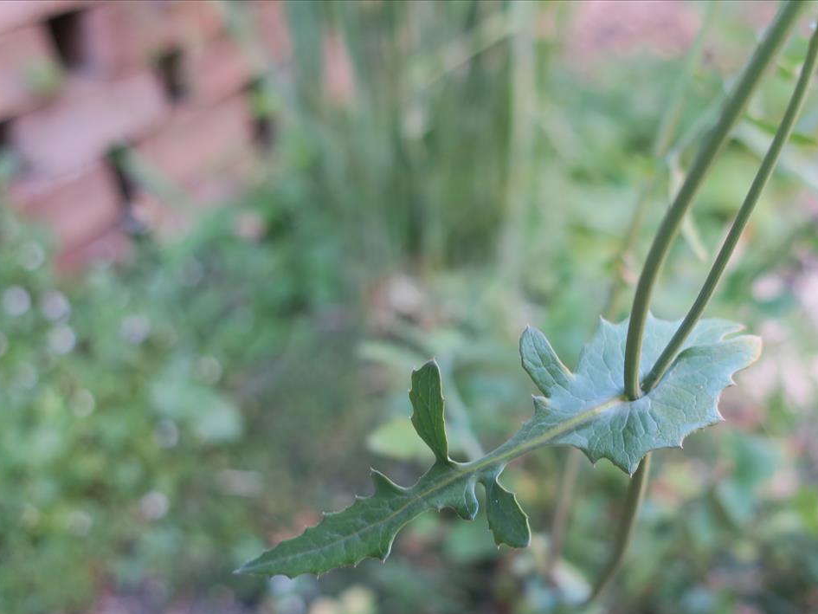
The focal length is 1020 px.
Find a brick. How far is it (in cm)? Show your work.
Position in the image: (88, 120)
Edge pixels: (16, 150), (164, 89)
Span in pixels = √((164 - 16)² + (150 - 89)²) = 160 px
Real span ≈ 20.0 cm
Distance from the camera = focal length · real span / span in pixels = 1020 · 20.0 / 160 = 127.5 cm
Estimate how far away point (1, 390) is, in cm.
104.2
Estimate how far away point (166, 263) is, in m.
1.285
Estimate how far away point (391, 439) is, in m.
0.655
